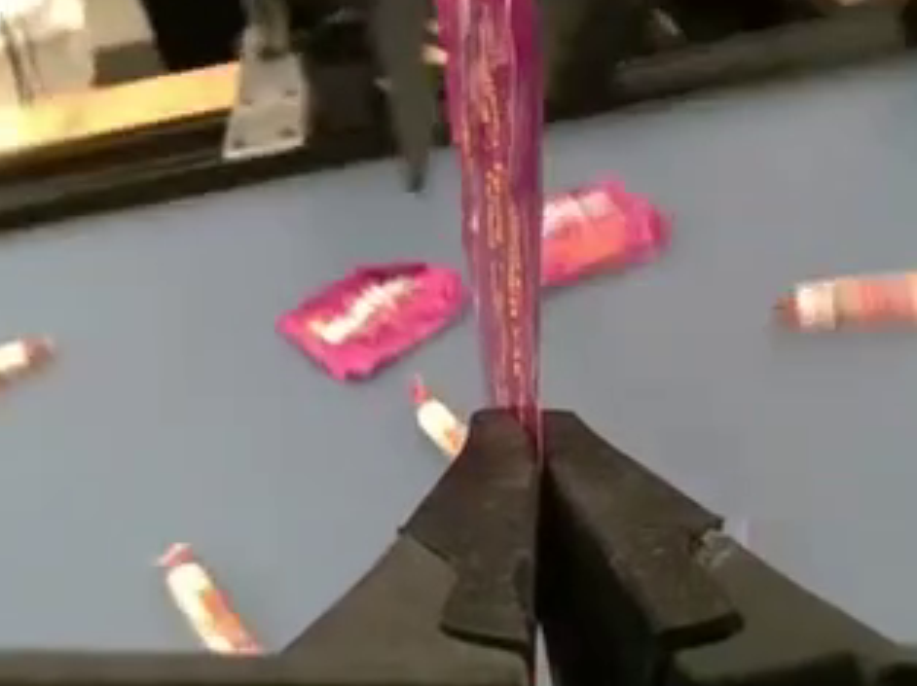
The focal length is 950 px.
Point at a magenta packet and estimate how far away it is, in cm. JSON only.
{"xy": [363, 322], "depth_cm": 47.3}
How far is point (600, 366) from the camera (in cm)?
42.7
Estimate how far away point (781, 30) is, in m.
0.597
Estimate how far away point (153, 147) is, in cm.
62.3
